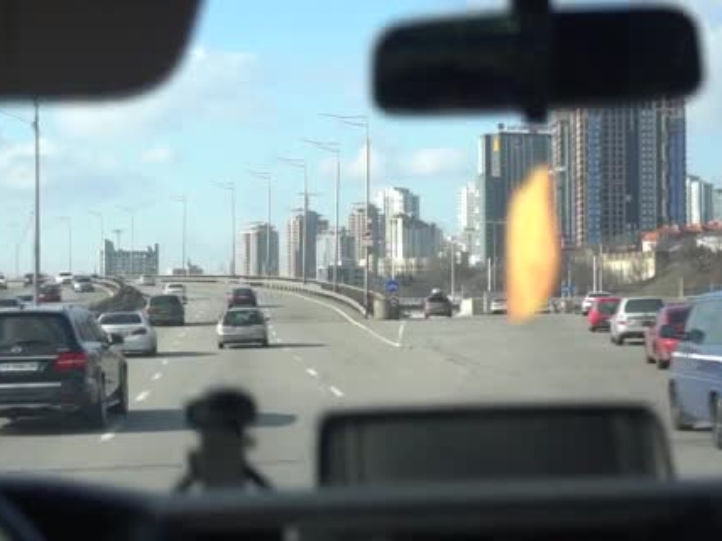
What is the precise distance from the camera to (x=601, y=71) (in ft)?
15.7

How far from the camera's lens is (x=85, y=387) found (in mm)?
21306

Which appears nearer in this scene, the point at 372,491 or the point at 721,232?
the point at 372,491

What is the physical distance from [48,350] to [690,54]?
17.4m

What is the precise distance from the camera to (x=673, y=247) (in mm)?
54721

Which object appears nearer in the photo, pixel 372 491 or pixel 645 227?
pixel 372 491

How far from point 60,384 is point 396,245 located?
35.0 meters

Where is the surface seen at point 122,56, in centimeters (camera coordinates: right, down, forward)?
(-70, -63, 451)

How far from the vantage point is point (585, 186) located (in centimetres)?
1434

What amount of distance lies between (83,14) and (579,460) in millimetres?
2174

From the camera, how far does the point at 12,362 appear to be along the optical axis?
2119cm

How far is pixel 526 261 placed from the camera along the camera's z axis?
35.2m

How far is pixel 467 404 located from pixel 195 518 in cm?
238

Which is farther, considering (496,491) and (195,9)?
(195,9)

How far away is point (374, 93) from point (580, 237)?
2069cm

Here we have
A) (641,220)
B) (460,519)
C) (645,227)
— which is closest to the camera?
(460,519)

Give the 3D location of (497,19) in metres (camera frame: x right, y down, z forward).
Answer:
(0.41, -0.75, 4.60)

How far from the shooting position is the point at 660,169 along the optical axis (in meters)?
11.5

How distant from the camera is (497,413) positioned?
488cm

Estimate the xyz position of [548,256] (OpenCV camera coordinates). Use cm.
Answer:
(378, -29, 3123)

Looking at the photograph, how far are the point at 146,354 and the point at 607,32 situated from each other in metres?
40.0

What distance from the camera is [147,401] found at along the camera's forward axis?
26747mm

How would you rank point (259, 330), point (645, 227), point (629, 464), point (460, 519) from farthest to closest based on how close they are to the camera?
point (259, 330)
point (645, 227)
point (629, 464)
point (460, 519)
